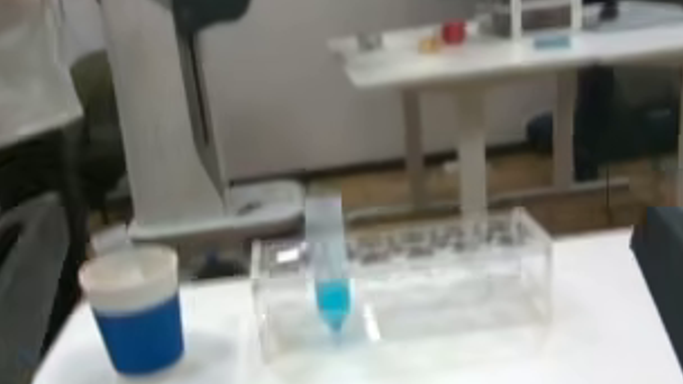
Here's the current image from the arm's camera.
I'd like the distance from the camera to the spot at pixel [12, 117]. 1.67 m
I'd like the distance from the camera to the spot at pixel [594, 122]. 3.23 m
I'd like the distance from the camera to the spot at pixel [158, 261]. 0.57 m
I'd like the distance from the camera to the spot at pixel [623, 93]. 3.56 m
